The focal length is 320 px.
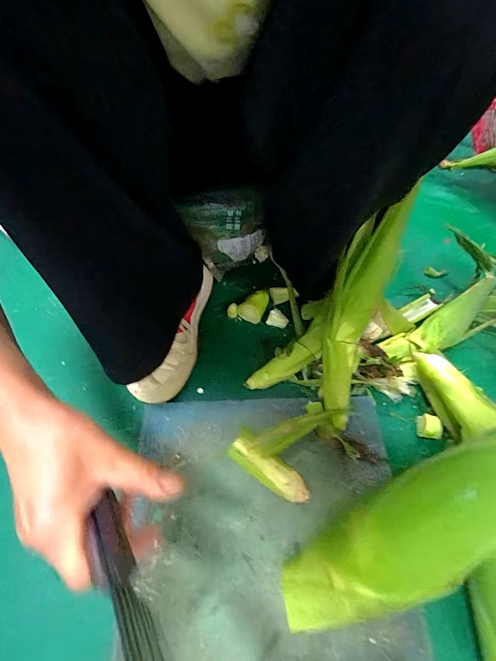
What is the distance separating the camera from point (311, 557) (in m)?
0.253

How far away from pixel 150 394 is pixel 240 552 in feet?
0.704

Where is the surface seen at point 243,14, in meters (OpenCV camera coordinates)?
(-0.003, -0.178, 0.186)

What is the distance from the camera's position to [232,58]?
21.7 cm

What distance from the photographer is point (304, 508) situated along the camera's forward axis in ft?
1.190

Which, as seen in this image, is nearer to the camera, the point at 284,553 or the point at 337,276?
the point at 284,553

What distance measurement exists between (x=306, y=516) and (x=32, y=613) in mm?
316

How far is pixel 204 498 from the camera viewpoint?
36.8cm

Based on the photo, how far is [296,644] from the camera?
0.302 meters

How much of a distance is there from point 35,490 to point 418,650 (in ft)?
1.250

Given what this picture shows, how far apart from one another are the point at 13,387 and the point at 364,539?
270 millimetres

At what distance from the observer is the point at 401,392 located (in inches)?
17.58

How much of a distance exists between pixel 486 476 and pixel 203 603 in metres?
0.294

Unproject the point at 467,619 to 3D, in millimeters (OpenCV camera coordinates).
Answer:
(225, 297, 320)

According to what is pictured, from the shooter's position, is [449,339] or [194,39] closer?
[194,39]

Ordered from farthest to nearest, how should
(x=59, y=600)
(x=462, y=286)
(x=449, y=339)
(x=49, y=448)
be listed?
(x=462, y=286)
(x=449, y=339)
(x=59, y=600)
(x=49, y=448)

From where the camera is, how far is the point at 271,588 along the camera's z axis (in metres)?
0.325

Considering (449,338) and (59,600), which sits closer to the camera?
(59,600)

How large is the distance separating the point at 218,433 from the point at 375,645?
0.260m

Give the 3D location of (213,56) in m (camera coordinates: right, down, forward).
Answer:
(-0.023, -0.177, 0.213)

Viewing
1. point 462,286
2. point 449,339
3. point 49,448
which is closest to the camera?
point 49,448

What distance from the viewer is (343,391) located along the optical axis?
39.6cm

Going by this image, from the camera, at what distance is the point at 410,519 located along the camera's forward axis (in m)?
0.224
